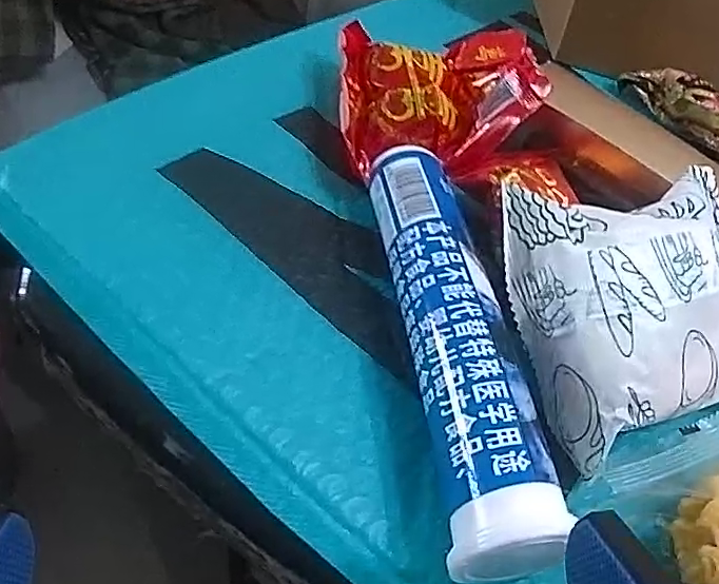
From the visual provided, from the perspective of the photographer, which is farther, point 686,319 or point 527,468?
point 686,319

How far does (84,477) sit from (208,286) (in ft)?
2.663

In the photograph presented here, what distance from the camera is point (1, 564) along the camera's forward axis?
8.6 centimetres

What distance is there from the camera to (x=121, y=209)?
0.670ft

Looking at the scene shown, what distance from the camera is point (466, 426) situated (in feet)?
0.505

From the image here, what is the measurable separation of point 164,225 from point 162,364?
55mm

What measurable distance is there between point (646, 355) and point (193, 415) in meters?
0.124

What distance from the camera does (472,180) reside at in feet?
0.763

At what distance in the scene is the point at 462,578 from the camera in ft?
0.466

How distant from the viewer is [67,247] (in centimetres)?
18.8

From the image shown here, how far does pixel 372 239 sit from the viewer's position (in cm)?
22.7

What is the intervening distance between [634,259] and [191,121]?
6.73 inches

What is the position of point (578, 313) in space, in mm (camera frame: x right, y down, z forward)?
(60, 5, 172)

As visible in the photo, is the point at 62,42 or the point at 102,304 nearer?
the point at 102,304

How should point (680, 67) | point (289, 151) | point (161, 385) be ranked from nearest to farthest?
point (161, 385)
point (289, 151)
point (680, 67)

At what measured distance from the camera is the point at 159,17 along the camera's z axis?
73.8 centimetres

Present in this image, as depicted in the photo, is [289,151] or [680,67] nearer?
[289,151]

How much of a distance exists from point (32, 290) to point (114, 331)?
0.127 feet

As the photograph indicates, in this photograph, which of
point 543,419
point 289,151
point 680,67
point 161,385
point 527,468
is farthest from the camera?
point 680,67

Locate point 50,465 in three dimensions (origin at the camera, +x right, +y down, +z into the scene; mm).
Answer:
(-461, 259, 867)

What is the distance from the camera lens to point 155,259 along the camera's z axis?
194 mm

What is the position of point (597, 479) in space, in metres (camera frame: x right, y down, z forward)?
(0.071, 0.054, 0.175)

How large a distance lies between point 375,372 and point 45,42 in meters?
0.628
